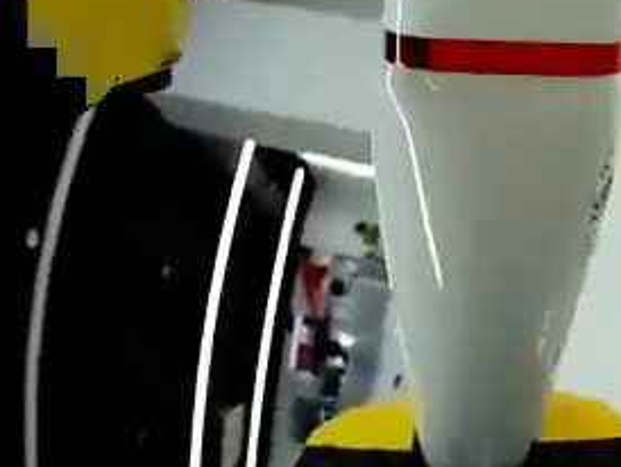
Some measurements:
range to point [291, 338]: 195 inches
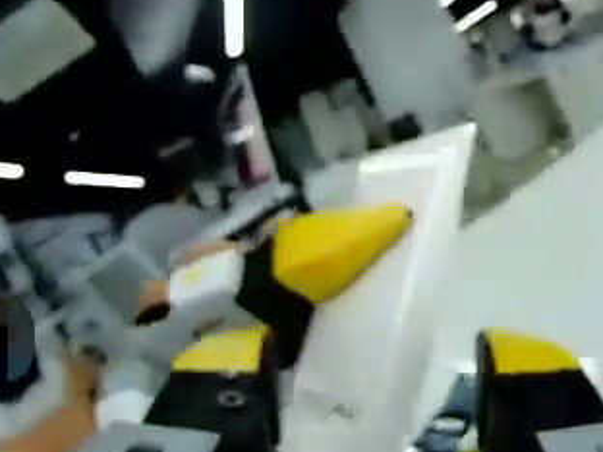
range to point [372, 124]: 197 inches
